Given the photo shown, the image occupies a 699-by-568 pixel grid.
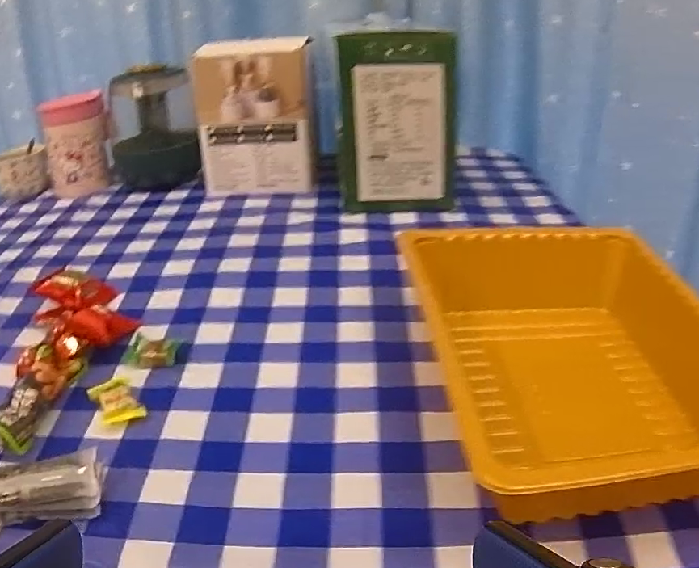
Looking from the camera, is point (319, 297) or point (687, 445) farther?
point (319, 297)

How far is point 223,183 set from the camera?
0.738m

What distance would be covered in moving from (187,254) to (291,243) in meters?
0.103

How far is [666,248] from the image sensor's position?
94.3cm

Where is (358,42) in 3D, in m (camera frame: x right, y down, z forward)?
(0.014, -0.246, 0.582)

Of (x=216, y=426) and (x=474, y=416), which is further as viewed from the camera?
(x=216, y=426)

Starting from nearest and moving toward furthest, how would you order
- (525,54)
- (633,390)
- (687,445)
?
1. (687,445)
2. (633,390)
3. (525,54)

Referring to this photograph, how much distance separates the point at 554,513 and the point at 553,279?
237mm

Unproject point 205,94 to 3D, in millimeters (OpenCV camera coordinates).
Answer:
(-165, -231, 690)

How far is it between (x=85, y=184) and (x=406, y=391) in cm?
58.5

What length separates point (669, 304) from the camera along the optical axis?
1.347ft

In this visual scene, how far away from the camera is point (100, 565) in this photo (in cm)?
27.5

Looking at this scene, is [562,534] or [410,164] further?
[410,164]

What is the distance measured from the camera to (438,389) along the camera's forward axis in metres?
0.406

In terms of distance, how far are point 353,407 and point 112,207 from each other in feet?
1.615

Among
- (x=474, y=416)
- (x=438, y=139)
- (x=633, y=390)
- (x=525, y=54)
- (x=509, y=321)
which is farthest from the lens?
(x=525, y=54)

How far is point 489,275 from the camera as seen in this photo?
483mm

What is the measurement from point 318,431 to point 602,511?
181 millimetres

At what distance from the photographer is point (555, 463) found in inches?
13.54

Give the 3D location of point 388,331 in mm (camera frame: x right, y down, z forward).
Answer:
(30, 37, 469)

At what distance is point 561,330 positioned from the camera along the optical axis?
1.537ft

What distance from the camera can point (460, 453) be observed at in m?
0.352

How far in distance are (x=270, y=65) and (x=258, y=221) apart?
18.7 centimetres
